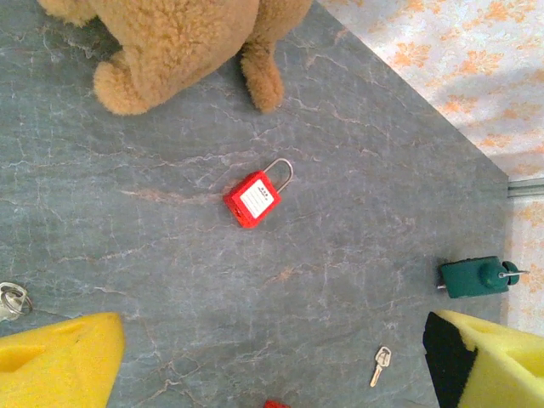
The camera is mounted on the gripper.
**Given the brown teddy bear and the thin metal key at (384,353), which one is farther from the end-effector's fingertips?**
the thin metal key

**To place the thin metal key at the red padlock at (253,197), which direction across the image would it travel, left or right?**
left

**Is it true that advancing the gripper 15 centimeters would make its fingertips undershoot the red padlock?**
yep

**If the brown teddy bear were slid to the red padlock, which way would it move in the image, down or up?**
down

